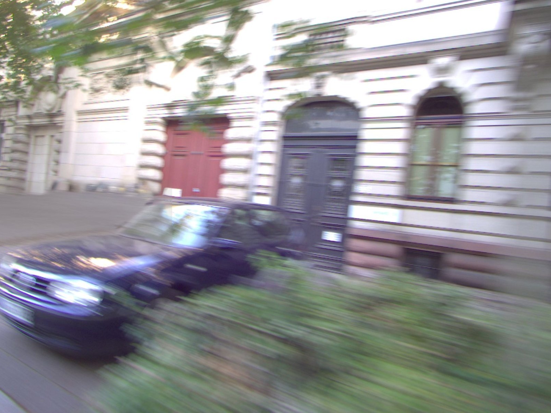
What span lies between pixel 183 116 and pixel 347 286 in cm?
461

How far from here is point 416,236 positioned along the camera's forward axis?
6983mm

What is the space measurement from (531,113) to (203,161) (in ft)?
30.2

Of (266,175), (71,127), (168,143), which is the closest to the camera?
(266,175)

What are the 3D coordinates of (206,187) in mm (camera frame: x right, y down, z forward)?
(-2063, -533, 10116)

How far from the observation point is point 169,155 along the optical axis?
36.0 feet

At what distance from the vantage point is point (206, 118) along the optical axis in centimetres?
403

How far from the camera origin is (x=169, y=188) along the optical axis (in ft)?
35.5

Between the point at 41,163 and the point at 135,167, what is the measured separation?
6786 mm

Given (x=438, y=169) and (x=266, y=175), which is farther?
(x=266, y=175)

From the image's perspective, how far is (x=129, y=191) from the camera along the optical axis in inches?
424

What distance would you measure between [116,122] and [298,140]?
22.9 feet

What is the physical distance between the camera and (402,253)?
7.31 meters

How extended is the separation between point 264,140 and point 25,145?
12.6 metres

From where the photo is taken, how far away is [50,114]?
47.3 ft

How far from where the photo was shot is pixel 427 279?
23.3ft

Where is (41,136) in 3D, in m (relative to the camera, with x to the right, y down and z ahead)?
(-10.26, -2.96, 14.67)

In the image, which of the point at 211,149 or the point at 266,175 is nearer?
the point at 266,175

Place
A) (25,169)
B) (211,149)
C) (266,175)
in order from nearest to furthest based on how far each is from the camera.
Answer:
(266,175), (211,149), (25,169)

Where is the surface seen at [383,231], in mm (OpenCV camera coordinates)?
(2285, 506, 7295)

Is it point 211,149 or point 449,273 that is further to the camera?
point 211,149

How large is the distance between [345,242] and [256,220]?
4194 millimetres

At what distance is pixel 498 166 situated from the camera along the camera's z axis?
6.49 metres
